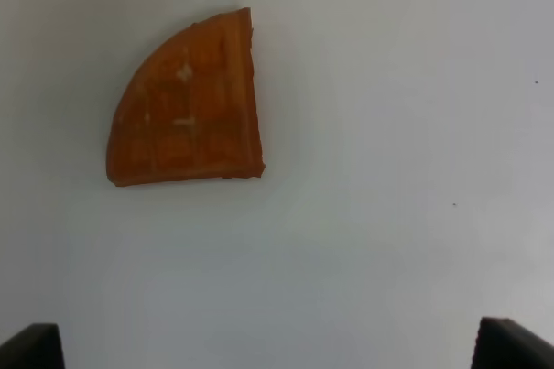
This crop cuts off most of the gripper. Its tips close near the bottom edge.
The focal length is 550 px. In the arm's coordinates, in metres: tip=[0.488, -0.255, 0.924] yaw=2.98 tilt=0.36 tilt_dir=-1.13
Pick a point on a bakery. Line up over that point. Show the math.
Bakery: pixel (187, 105)
Where the gripper would land: (339, 244)
Error right in the image ~ -0.076 m
Error up in the image ~ 0.076 m
Image right, in the arm's axes = (cos(yaw), sin(yaw)) = (cos(2.98), sin(2.98)) = (-0.987, 0.161)
Image up, in the arm's axes = (-sin(yaw), cos(yaw)) = (-0.161, -0.987)
Move = error right * image right + error up * image up = -0.076 * (-0.987, 0.161) + 0.076 * (-0.161, -0.987) = (0.063, -0.087) m
Target = tip + move = (0.488, -0.255) + (0.063, -0.087) = (0.551, -0.342) m
Length of the move = sqrt(0.063**2 + (-0.087)**2) = 0.107 m
Lined up before moving (within 0.02 m)? 0.107 >= 0.02, so no
